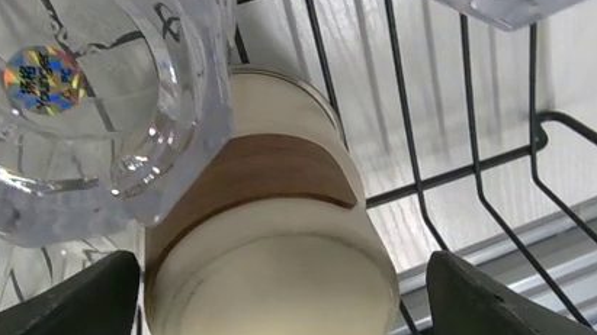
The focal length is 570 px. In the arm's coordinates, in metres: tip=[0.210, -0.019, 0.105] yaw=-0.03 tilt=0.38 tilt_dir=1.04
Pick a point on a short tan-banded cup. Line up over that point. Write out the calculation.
Short tan-banded cup: pixel (267, 295)
Where the gripper would land: (282, 260)
Offset right in the picture ≈ -0.006 m
Offset up in the picture ≈ 0.002 m
Picture right, in the arm's axes = (cos(yaw), sin(yaw)) = (cos(-0.03), sin(-0.03)) = (1.000, -0.030)
Picture up, in the arm's axes = (-sin(yaw), cos(yaw)) = (0.030, 1.000)
Move = offset right × picture right + offset up × picture up = -0.006 × (1.000, -0.030) + 0.002 × (0.030, 1.000) = (-0.006, 0.002) m
Target = tip + move = (0.210, -0.019) + (-0.006, 0.002) = (0.204, -0.017) m
Distance to move = √((-0.006)² + 0.002²) = 0.006 m
Already lined up (within 0.02 m)? 0.006 < 0.02, so yes
